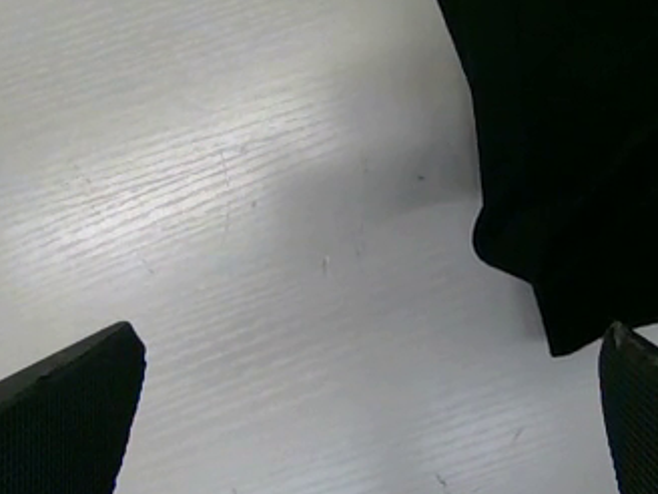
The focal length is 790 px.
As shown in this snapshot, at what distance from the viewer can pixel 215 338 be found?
31.7 cm

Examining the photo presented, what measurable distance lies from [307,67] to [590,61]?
106mm

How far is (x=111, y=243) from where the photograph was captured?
1.026ft

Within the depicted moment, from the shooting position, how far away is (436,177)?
0.30 meters

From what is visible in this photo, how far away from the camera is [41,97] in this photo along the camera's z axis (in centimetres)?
30.5

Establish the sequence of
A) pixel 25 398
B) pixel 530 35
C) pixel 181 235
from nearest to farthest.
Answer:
1. pixel 25 398
2. pixel 530 35
3. pixel 181 235

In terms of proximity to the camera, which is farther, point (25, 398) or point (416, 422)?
point (416, 422)

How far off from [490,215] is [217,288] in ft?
0.36

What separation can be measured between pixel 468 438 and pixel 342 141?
0.428ft

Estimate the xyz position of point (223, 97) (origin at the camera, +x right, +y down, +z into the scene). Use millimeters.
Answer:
(-39, -57, 302)

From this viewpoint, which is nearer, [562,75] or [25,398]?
[25,398]

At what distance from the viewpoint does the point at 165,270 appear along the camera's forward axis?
313 mm

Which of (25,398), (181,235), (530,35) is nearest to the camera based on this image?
(25,398)

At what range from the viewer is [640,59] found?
0.28m

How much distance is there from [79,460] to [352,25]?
0.21 metres

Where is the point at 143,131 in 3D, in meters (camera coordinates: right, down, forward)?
(-0.070, -0.044, 0.306)

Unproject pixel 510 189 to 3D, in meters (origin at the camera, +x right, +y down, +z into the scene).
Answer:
(0.069, -0.022, 0.293)

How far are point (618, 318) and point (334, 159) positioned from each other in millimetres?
128

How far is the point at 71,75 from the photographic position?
0.30 m

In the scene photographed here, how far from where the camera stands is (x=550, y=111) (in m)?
0.29

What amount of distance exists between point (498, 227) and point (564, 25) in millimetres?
79

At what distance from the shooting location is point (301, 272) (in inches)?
12.25
